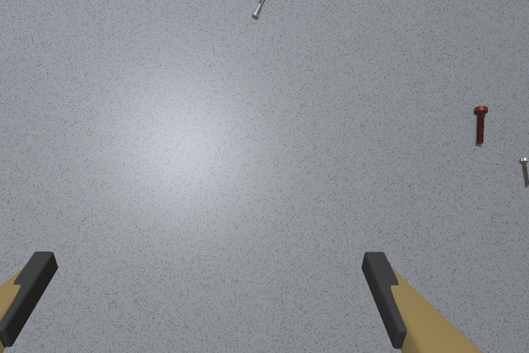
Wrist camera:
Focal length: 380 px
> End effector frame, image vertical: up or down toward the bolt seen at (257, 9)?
up
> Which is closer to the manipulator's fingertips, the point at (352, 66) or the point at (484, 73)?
the point at (352, 66)
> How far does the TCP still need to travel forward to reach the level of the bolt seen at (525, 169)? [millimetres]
approximately 229mm
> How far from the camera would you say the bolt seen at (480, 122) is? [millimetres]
approximately 368mm
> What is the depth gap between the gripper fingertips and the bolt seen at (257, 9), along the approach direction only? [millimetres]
approximately 335mm
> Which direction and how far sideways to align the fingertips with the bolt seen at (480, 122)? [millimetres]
246mm right
